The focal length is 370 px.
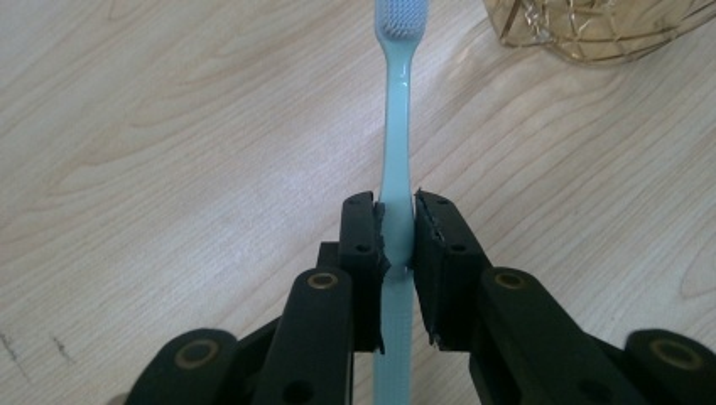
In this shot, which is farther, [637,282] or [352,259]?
[637,282]

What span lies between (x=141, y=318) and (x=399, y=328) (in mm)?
132

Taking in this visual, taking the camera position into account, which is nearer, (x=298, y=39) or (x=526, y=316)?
(x=526, y=316)

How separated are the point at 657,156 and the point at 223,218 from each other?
0.681 feet

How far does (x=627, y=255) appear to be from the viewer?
168mm

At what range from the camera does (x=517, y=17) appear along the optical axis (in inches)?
5.63

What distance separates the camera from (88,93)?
0.596 feet

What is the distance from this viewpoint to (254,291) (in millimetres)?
173

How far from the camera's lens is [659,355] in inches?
2.20

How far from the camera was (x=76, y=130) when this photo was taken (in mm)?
181

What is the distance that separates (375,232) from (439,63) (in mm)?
120

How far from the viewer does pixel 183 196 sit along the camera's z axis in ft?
0.581

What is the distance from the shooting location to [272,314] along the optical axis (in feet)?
0.566

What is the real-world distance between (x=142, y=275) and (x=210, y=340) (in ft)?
0.462

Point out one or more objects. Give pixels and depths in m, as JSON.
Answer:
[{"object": "pale blue toothbrush", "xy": [397, 127], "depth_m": 0.104}]

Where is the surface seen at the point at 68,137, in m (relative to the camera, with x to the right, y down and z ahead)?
(-0.144, -0.033, 0.181)

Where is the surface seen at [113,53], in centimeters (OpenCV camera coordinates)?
(-12.3, -7.5, 18.3)

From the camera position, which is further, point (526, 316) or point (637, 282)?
point (637, 282)
